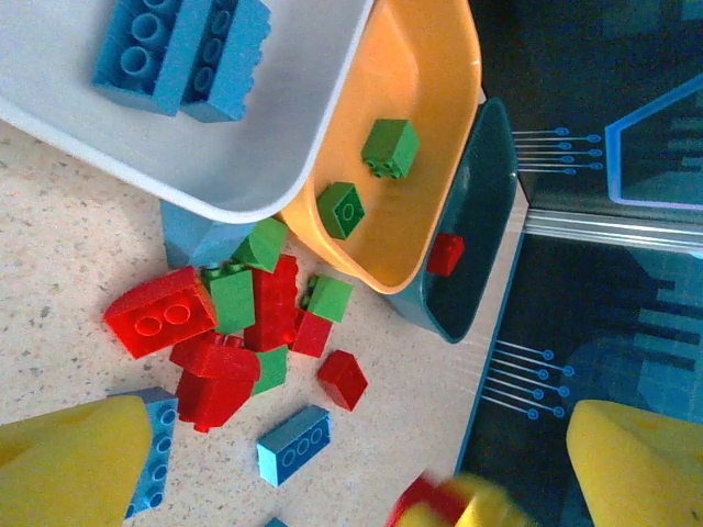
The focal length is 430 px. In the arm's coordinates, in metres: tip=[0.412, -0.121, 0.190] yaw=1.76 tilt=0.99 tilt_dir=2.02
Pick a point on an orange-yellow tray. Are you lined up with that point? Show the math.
Orange-yellow tray: at (428, 66)
Where the gripper would land if lowered vertically: (36, 282)
Error right in the image ≈ 0.328 m
Error up in the image ≈ 0.135 m
Image right, in the arm's axes = (cos(yaw), sin(yaw)) = (cos(1.76), sin(1.76)) = (-0.188, 0.982)
Image up, in the arm's axes = (-sin(yaw), cos(yaw)) = (-0.982, -0.188)
Move = error right × image right + error up × image up = 0.328 × (-0.188, 0.982) + 0.135 × (-0.982, -0.188) = (-0.194, 0.297) m
New position = tip + move = (0.412, -0.121) + (-0.194, 0.297) = (0.218, 0.176) m
Distance to move = √((-0.194)² + 0.297²) = 0.355 m
Lined up (within 0.02 m)? 0.355 ≥ 0.02, so no
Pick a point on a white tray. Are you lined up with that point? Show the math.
White tray: at (220, 166)
Where the gripper would land if lowered vertically: (36, 282)
Error right in the image ≈ 0.093 m
Error up in the image ≈ 0.049 m
Image right, in the arm's axes = (cos(yaw), sin(yaw)) = (cos(1.76), sin(1.76)) = (-0.188, 0.982)
Image up, in the arm's axes = (-sin(yaw), cos(yaw)) = (-0.982, -0.188)
Move = error right × image right + error up × image up = 0.093 × (-0.188, 0.982) + 0.049 × (-0.982, -0.188) = (-0.066, 0.082) m
New position = tip + move = (0.412, -0.121) + (-0.066, 0.082) = (0.346, -0.039) m
Distance to move = √((-0.066)² + 0.082²) = 0.105 m
Lined up (within 0.02 m)? 0.105 ≥ 0.02, so no
